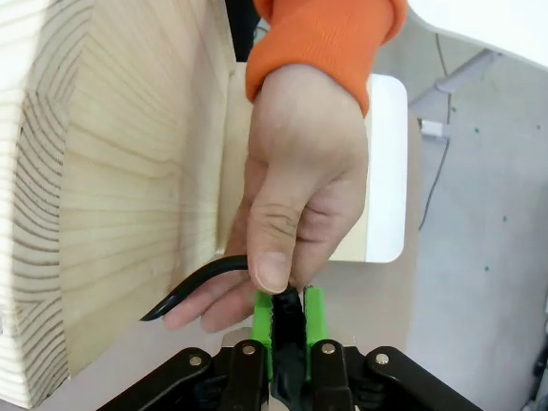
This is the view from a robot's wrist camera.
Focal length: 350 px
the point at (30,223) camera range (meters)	0.061
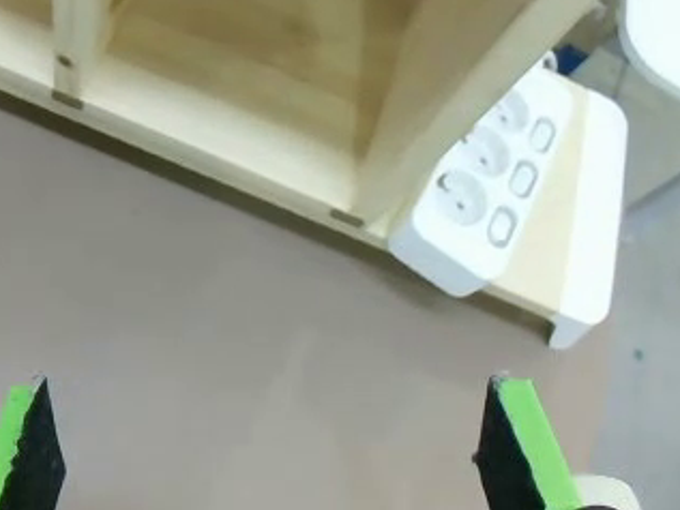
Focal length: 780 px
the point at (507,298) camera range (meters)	0.528
